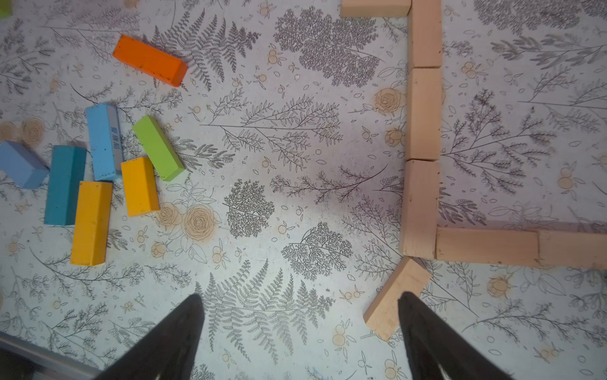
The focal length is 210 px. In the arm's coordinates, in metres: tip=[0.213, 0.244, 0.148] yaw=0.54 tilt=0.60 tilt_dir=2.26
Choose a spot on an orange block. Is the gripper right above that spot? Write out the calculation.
Orange block: pixel (133, 53)
Where the gripper would land: (314, 254)
Gap right in the picture ≈ -0.218 m
Gap up in the picture ≈ 0.222 m
Picture right, in the arm's axes = (cos(yaw), sin(yaw)) = (cos(0.54), sin(0.54)) = (0.858, 0.514)
Picture up, in the arm's axes = (-sin(yaw), cos(yaw)) = (-0.514, 0.858)
Move = gap right * picture right + gap up * picture up = -0.218 * (0.858, 0.514) + 0.222 * (-0.514, 0.858) = (-0.301, 0.078) m
Goal = tip + move = (0.213, 0.244) + (-0.301, 0.078) = (-0.088, 0.322) m
Distance to move = sqrt((-0.301)^2 + 0.078^2) = 0.311 m
Lined up (within 0.02 m)? 0.311 >= 0.02, so no
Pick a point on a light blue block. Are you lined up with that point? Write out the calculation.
Light blue block: pixel (102, 114)
Where the gripper would land: (314, 254)
Gap right in the picture ≈ -0.255 m
Gap up in the picture ≈ 0.152 m
Picture right, in the arm's axes = (cos(yaw), sin(yaw)) = (cos(0.54), sin(0.54)) = (0.858, 0.514)
Picture up, in the arm's axes = (-sin(yaw), cos(yaw)) = (-0.514, 0.858)
Move = gap right * picture right + gap up * picture up = -0.255 * (0.858, 0.514) + 0.152 * (-0.514, 0.858) = (-0.297, -0.001) m
Goal = tip + move = (0.213, 0.244) + (-0.297, -0.001) = (-0.084, 0.243) m
Distance to move = sqrt((-0.297)^2 + (-0.001)^2) = 0.297 m
Lined up (within 0.02 m)? 0.297 >= 0.02, so no
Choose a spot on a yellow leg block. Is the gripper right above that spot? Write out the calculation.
Yellow leg block: pixel (87, 248)
Where the gripper would land: (314, 254)
Gap right in the picture ≈ -0.259 m
Gap up in the picture ≈ 0.003 m
Picture right, in the arm's axes = (cos(yaw), sin(yaw)) = (cos(0.54), sin(0.54)) = (0.858, 0.514)
Picture up, in the arm's axes = (-sin(yaw), cos(yaw)) = (-0.514, 0.858)
Move = gap right * picture right + gap up * picture up = -0.259 * (0.858, 0.514) + 0.003 * (-0.514, 0.858) = (-0.224, -0.131) m
Goal = tip + move = (0.213, 0.244) + (-0.224, -0.131) = (-0.011, 0.113) m
Distance to move = sqrt((-0.224)^2 + (-0.131)^2) = 0.259 m
Lined up (within 0.02 m)? 0.259 >= 0.02, so no
